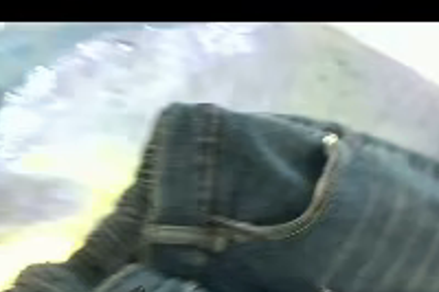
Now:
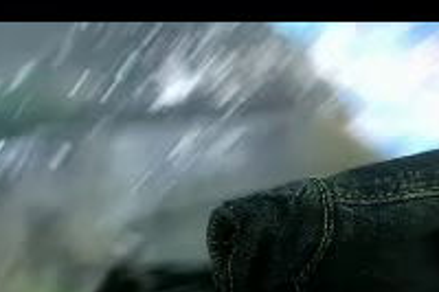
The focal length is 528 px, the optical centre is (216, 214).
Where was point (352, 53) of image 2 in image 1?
out of view
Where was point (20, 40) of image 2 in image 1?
out of view
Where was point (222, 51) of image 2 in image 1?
out of view
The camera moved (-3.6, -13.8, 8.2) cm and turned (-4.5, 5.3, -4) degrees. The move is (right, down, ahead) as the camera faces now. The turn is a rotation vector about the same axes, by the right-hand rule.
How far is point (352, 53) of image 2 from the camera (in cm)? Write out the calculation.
In image 1: out of view, so can't triangulate
Depth ≈ 32.3 cm
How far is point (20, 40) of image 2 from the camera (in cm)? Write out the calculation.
In image 1: out of view, so can't triangulate
Depth ≈ 25.8 cm
